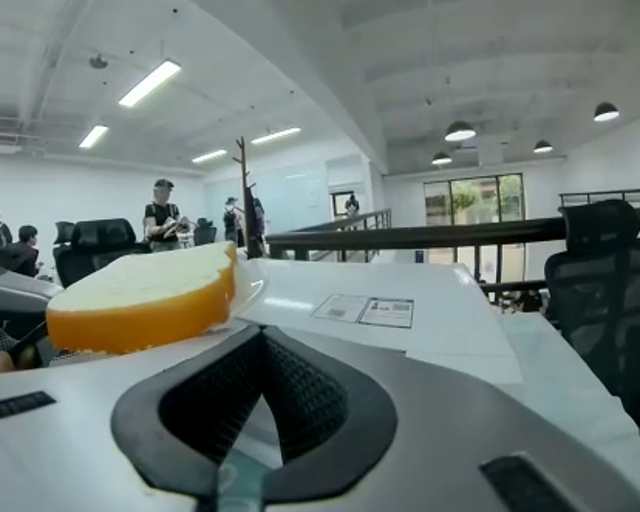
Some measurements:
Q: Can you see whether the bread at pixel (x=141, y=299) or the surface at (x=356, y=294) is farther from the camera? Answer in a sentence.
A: For the bread at pixel (x=141, y=299) versus the surface at (x=356, y=294), the deeper object is the surface at (x=356, y=294).
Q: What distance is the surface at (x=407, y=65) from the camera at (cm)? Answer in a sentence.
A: From the lens, the surface at (x=407, y=65) is about 274.9 cm away.
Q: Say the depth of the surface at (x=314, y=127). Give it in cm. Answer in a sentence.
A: The camera sees the surface at (x=314, y=127) at a depth of 464.7 cm.
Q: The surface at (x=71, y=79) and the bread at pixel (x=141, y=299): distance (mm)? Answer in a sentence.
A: The 3D distance between the surface at (x=71, y=79) and the bread at pixel (x=141, y=299) comes to 4303 mm.
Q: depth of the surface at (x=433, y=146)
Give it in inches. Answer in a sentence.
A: The range from the camera to the surface at (x=433, y=146) is 195.9 in.
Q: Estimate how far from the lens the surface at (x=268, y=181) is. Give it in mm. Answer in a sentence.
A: The surface at (x=268, y=181) has a depth from the camera of 5273 mm.
